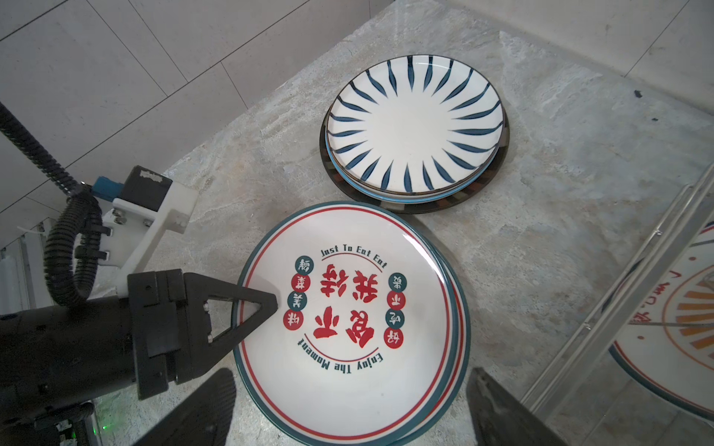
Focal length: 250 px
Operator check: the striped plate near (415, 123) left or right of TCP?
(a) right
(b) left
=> (a)
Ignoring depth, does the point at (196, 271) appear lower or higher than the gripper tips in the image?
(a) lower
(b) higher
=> (b)
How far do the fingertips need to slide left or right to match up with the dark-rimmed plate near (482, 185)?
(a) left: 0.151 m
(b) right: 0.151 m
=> (b)
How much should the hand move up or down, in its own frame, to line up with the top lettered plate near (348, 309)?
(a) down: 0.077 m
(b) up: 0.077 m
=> (a)
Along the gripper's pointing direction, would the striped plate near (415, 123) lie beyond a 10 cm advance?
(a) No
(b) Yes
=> (b)
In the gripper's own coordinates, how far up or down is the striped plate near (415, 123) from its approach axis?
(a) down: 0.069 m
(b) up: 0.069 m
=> (b)
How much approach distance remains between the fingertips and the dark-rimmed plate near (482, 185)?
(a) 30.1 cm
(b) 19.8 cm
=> (b)
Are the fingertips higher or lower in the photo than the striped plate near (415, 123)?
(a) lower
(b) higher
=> (a)
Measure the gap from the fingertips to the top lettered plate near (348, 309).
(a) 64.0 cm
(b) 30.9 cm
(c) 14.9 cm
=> (c)
